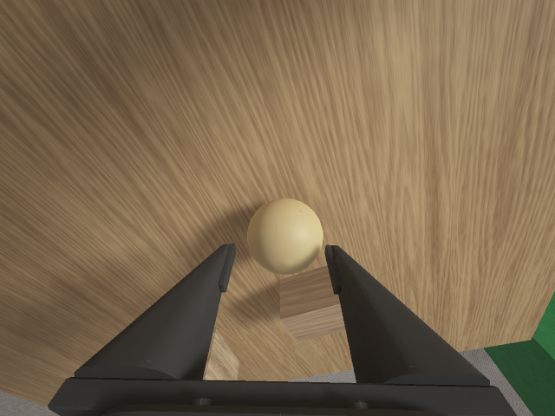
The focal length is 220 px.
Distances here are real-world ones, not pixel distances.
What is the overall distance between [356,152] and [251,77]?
6.6cm

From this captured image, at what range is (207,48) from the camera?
3.69 inches

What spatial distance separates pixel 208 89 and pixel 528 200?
0.663 feet

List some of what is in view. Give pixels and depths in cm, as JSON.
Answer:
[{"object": "block", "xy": [310, 305], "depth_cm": 14.8}, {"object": "ball", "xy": [284, 236], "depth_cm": 10.3}]

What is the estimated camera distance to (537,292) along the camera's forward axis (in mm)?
189

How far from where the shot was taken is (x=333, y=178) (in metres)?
0.13

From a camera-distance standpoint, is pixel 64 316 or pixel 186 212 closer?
pixel 186 212

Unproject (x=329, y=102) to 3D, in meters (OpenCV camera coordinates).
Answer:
(0.026, -0.052, 0.106)

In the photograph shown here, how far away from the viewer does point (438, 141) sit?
0.382 feet

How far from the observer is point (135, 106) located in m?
0.11

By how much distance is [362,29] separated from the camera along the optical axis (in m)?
0.09

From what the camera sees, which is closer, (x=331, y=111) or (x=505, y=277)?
(x=331, y=111)

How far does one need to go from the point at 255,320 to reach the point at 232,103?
0.19m

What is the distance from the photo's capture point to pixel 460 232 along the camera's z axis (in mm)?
152

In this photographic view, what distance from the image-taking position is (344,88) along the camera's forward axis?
0.10 metres

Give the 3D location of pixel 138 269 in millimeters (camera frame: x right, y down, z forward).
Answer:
(-109, 49, 170)

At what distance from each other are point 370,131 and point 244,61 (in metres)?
0.07

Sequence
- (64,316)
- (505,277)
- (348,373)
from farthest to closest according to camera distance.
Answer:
(348,373) → (64,316) → (505,277)
